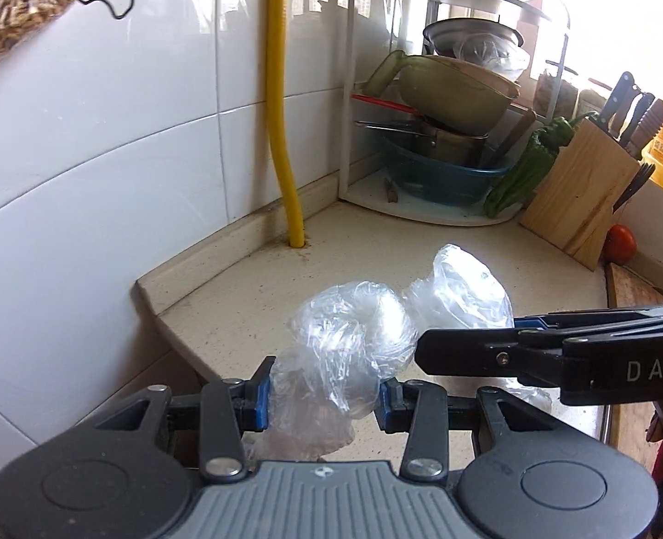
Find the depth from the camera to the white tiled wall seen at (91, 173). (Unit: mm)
213

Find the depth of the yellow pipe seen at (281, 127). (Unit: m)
0.342

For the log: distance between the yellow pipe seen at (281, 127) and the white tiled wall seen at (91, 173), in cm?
20.0

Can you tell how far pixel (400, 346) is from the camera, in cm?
12.2

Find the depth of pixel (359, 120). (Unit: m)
0.443

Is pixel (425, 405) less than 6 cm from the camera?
No

